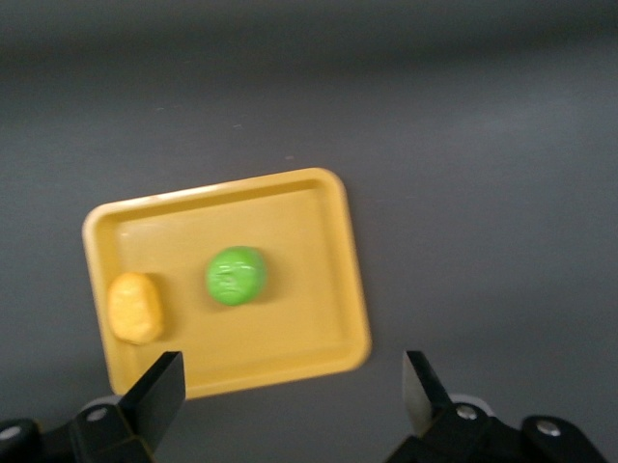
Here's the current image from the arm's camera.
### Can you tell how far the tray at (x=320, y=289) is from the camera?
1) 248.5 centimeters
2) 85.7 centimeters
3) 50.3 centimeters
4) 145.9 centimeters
3) 50.3 centimeters

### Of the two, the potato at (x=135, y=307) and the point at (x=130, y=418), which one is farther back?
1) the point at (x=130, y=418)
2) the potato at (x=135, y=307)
2) the potato at (x=135, y=307)

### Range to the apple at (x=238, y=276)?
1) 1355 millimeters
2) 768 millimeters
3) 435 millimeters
3) 435 millimeters

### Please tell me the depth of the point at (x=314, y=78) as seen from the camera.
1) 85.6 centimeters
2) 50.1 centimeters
2) 50.1 centimeters

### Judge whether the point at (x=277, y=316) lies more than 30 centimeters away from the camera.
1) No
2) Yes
2) Yes

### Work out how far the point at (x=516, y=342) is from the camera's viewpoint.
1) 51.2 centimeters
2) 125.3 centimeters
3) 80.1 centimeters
1) 51.2 centimeters

